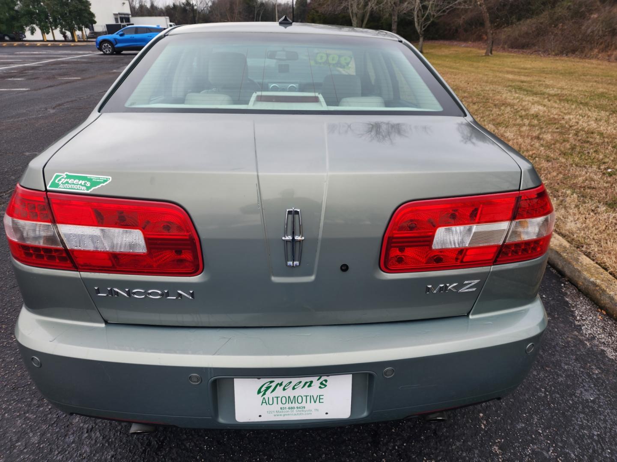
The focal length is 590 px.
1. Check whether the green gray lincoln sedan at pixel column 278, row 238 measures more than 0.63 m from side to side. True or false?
true
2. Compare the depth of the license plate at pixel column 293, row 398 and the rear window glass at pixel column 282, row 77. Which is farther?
the rear window glass
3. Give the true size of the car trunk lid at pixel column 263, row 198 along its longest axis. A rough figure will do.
1.3 m
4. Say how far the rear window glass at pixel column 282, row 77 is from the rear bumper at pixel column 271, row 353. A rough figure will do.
1.2 m
